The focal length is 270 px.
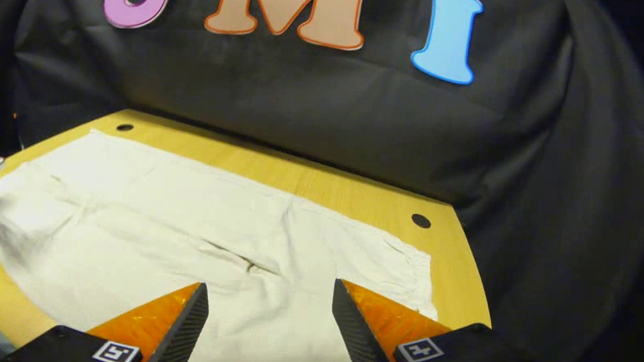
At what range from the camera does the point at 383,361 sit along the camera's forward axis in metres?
0.077

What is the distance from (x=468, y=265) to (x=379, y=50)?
0.551 meters

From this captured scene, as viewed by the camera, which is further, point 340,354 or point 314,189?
point 314,189

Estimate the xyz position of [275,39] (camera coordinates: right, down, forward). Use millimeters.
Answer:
(-84, -344, 489)

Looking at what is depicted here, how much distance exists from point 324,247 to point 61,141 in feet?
2.193

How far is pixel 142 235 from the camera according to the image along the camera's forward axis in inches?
12.15

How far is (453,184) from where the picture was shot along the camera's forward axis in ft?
2.232

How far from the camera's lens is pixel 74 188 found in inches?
12.29

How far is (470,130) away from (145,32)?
2.808 feet

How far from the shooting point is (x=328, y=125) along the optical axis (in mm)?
602

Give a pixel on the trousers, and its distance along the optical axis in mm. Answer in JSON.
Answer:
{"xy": [153, 225], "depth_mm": 333}

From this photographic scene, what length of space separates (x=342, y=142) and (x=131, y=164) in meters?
0.480

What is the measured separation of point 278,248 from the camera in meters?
0.389

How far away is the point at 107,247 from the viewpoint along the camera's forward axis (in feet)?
0.863

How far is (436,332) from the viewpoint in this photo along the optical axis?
9.4 cm

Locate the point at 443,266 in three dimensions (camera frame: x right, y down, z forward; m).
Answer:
(0.247, 0.186, 0.459)

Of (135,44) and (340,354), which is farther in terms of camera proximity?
(135,44)

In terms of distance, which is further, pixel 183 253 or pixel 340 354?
pixel 183 253
